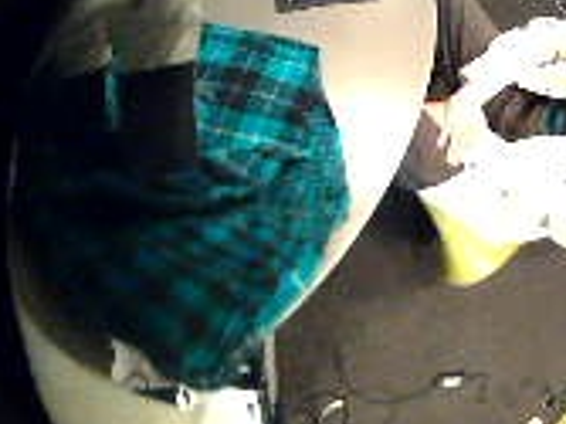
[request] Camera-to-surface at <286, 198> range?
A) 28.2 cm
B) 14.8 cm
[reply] A)
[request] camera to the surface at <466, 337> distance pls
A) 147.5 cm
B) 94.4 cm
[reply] B)
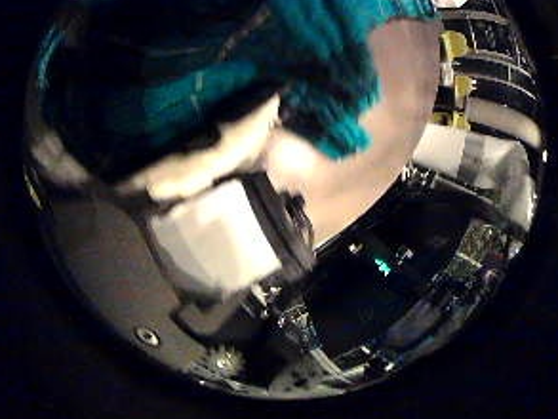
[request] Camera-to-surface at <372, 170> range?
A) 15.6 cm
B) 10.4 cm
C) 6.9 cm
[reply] B)
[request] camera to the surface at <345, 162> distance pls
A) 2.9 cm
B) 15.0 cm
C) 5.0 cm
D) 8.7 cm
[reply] D)
